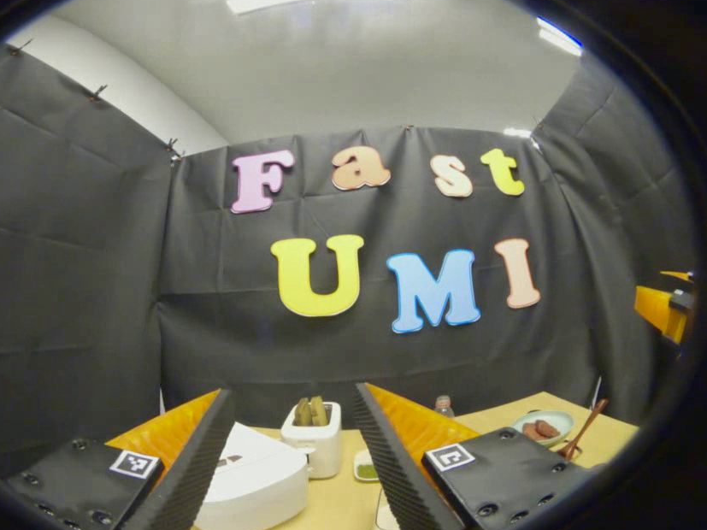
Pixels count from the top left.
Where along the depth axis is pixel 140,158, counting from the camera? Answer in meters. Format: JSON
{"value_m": 0.907}
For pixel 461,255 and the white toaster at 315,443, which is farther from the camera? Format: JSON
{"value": "pixel 461,255"}
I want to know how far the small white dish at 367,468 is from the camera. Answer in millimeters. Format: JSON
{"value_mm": 507}
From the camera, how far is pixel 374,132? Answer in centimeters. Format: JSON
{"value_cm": 120.1}
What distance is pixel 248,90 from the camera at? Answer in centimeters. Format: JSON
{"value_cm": 201.0}
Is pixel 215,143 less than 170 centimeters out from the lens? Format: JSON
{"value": false}
